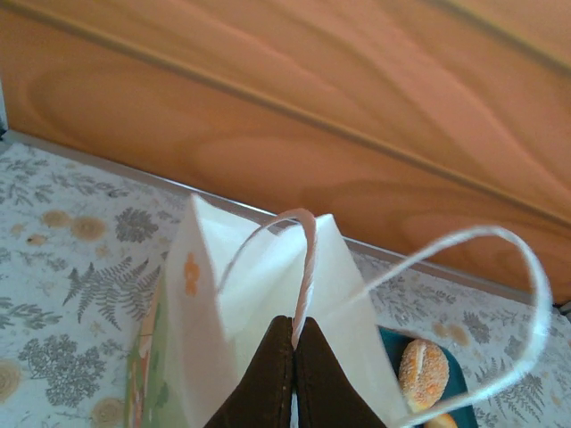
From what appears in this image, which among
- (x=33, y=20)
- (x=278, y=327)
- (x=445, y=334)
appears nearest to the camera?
(x=278, y=327)

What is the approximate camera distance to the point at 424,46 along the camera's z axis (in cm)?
43.7

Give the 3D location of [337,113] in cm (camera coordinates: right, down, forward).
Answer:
(7.5, -14.5, 50.6)

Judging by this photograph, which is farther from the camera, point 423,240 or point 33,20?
point 423,240

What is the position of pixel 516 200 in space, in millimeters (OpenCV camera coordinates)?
(406, -23, 608)

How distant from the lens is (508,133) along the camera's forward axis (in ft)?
1.694

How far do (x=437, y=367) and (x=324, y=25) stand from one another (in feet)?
1.519

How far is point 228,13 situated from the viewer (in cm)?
41.8

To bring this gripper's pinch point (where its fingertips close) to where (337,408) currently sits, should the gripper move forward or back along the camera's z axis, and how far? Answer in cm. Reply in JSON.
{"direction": "back", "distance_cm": 4.3}

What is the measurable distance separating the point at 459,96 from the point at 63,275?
1.835ft

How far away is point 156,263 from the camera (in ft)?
1.521

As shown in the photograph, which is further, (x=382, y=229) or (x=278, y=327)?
(x=382, y=229)

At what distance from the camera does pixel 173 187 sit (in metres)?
0.573

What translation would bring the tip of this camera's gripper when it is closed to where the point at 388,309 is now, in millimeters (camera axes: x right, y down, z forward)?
(167, 126, 477)

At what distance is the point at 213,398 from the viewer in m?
0.144

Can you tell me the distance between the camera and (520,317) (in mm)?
696

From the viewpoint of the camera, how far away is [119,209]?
0.494 meters

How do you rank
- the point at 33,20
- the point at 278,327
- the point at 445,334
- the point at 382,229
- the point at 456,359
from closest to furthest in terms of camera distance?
the point at 278,327, the point at 33,20, the point at 456,359, the point at 445,334, the point at 382,229

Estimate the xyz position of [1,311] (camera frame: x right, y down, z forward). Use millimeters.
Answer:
(-295, 102, 357)

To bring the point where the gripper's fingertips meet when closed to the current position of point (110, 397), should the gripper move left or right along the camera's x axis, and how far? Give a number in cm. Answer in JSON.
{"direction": "left", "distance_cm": 17.8}

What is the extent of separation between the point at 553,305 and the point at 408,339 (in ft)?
1.698

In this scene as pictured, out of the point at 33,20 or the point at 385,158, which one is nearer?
the point at 33,20

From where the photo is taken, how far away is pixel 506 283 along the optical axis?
2.543 feet

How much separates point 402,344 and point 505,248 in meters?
0.345

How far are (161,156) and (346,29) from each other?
1.107 ft

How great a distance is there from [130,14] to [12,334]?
382mm

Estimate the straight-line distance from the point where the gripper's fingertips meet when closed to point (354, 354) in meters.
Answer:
0.140
